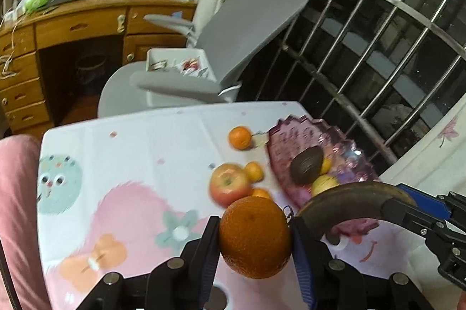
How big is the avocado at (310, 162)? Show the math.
Actual size ≈ 7.8 cm
Edge pixels: (292, 180), (322, 151)
Size in pixels = √((322 - 292)² + (180 - 151)²) = 42 px
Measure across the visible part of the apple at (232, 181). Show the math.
Actual size ≈ 6.2 cm
Edge pixels: (209, 193), (247, 174)
Size in pixels = √((247 - 209)² + (193 - 174)²) = 42 px
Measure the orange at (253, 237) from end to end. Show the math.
Actual size ≈ 3.6 cm
Edge pixels: (219, 237), (290, 237)
Size in pixels = 290 - 219 = 71 px
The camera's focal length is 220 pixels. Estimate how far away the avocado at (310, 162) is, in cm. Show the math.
Distance = focal length · actual size / size in pixels = 220 · 7.8 / 42 = 40.9 cm
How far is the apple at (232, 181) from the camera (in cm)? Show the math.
Distance = focal length · actual size / size in pixels = 220 · 6.2 / 42 = 32.5 cm
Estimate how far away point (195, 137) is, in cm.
41.0
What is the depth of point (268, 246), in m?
0.099
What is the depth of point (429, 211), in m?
0.138
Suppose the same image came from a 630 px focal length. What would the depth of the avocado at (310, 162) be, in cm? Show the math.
Distance = focal length · actual size / size in pixels = 630 · 7.8 / 42 = 117.0 cm
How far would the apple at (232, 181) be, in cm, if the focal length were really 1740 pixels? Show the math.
Distance = focal length · actual size / size in pixels = 1740 · 6.2 / 42 = 256.9 cm
